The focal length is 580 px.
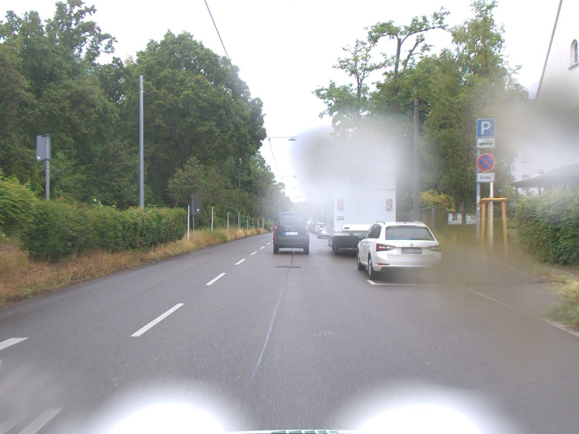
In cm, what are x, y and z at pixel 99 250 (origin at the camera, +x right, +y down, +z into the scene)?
(-587, 97, 1806)

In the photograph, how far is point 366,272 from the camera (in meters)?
17.1

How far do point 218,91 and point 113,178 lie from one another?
549 inches

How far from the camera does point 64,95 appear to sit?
34.1 metres

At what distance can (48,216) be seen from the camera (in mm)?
13722

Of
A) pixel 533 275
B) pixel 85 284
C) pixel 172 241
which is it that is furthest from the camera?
pixel 172 241

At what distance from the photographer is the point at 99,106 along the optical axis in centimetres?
3851

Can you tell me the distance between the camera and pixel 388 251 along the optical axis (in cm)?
1449

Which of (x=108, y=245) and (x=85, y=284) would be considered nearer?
(x=85, y=284)

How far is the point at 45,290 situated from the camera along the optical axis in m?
12.5

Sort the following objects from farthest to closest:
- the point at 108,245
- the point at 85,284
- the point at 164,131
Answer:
the point at 164,131
the point at 108,245
the point at 85,284

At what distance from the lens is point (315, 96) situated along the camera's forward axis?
161 ft

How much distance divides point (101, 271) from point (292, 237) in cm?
1045

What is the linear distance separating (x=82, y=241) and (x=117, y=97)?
37024 millimetres

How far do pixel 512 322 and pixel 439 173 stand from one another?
30.7 m

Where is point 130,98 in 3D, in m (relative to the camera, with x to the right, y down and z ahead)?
(-15.35, -10.85, 56.17)

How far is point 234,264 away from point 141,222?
12.8ft

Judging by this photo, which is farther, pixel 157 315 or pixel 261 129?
pixel 261 129

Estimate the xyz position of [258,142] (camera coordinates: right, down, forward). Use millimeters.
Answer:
(-3086, -7124, 58272)

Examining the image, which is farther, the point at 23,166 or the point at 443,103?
the point at 443,103

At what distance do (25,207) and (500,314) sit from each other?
9266 mm

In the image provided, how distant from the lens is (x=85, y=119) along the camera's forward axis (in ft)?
121

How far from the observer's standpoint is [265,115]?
184 feet
